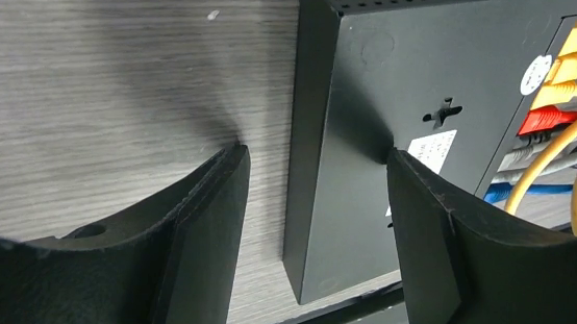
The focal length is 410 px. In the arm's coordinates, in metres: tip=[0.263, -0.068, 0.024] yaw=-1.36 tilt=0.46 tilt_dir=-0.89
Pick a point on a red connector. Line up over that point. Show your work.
Red connector: pixel (544, 118)
Where the gripper would land: (316, 154)
Offset right in the image ~ 0.115 m
Offset up in the image ~ -0.018 m, after correcting for the viewing angle (in raw pixels, the point is above the landing spot)
Image right, in the arm's axes = (cos(yaw), sin(yaw)) = (cos(-1.36), sin(-1.36)) = (0.209, -0.978)
Image up, in the arm's axes = (-sin(yaw), cos(yaw)) = (0.978, 0.209)
Move = offset right * image right + offset up * image up = 0.115 * (0.209, -0.978) + (-0.018) * (0.978, 0.209) = (0.006, -0.116) m
Target = tip + move = (0.263, -0.068) + (0.006, -0.116) = (0.269, -0.184) m
Distance to move = sqrt(0.006**2 + (-0.116)**2) = 0.116 m
Lined up already (within 0.02 m)? 0.116 >= 0.02, so no
